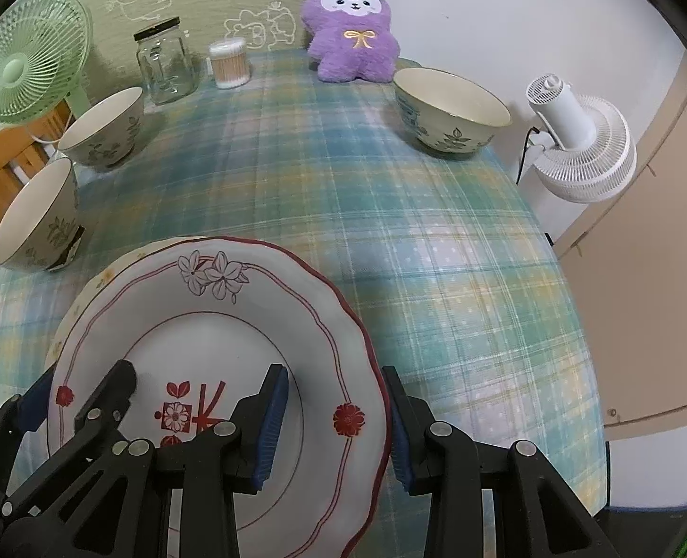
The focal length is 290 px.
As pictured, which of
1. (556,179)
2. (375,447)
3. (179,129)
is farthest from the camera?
(556,179)

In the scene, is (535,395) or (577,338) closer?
(535,395)

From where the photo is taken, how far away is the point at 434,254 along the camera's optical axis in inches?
8.49

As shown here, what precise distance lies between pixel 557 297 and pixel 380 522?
0.227m

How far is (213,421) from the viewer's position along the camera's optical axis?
11.5 cm

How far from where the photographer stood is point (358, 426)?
0.090 m

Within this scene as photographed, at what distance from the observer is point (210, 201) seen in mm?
229

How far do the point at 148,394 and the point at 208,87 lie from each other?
1.474 feet

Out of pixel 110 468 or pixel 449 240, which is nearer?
pixel 110 468

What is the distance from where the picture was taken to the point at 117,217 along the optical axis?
0.219m

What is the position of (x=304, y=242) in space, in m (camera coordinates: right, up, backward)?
(-0.029, 0.027, -0.212)

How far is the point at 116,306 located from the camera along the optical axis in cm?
12.7

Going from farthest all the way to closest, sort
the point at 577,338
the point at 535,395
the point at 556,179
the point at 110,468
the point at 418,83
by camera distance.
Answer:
the point at 556,179, the point at 418,83, the point at 577,338, the point at 535,395, the point at 110,468

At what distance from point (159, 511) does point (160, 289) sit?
116mm

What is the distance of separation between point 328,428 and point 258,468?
4.0 cm

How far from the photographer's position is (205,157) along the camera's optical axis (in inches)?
10.18

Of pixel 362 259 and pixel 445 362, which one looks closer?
pixel 445 362

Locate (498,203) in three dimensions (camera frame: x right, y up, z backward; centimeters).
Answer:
(15.3, 7.7, -25.2)

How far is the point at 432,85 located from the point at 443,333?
268mm

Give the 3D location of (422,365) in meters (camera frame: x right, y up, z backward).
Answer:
(0.051, -0.054, -0.174)

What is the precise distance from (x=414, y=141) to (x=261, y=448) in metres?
0.312

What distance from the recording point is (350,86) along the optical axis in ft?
1.145

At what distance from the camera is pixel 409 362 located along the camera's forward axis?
17.5 cm
